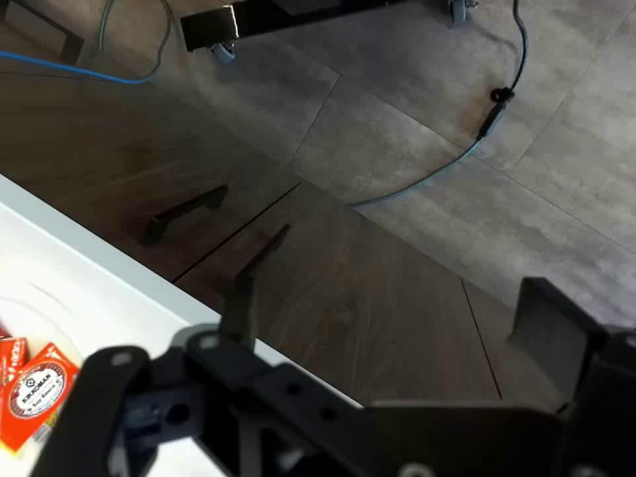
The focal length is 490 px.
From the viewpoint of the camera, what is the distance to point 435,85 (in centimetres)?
113.1

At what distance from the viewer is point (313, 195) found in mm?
1178

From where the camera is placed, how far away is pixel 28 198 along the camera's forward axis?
0.40m

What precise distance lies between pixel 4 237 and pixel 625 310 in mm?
1297

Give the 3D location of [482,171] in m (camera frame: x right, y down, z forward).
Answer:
(0.387, -0.159, 1.169)

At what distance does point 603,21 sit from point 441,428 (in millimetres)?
1211

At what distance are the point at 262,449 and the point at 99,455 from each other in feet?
0.11

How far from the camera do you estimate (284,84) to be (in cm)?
118.5

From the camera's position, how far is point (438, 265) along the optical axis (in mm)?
1220

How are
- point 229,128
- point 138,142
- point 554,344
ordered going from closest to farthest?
1. point 554,344
2. point 138,142
3. point 229,128

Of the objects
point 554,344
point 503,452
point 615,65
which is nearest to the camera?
point 503,452

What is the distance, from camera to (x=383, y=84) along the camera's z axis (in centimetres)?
114.7

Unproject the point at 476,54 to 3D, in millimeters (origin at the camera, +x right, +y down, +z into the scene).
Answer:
(349, -409, 1100)

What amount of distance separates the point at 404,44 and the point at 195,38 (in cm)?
48.1

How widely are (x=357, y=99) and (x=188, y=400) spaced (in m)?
1.12

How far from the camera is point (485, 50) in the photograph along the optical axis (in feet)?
3.59

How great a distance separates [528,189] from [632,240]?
26.3 cm

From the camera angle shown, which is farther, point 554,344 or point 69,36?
point 69,36

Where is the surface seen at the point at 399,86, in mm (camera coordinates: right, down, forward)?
(187, -354, 1143)

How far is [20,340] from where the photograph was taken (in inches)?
16.93

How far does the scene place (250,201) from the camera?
0.94m

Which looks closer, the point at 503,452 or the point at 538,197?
the point at 503,452

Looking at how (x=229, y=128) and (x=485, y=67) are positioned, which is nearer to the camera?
(x=485, y=67)
